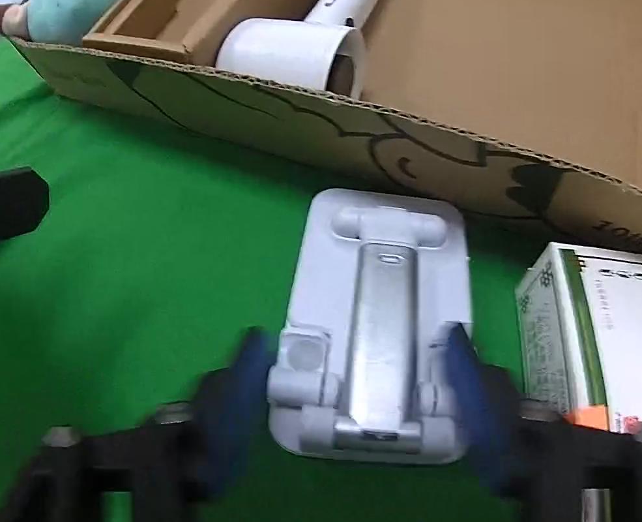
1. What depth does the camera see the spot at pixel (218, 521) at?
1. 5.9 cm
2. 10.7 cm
2
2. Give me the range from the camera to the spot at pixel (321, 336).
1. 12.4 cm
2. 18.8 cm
1
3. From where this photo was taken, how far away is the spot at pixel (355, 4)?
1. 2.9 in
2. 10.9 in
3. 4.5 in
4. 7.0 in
4
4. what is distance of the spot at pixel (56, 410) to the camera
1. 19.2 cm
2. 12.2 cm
2
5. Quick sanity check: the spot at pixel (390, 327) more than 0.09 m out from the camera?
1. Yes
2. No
1
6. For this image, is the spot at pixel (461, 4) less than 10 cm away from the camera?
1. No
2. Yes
1
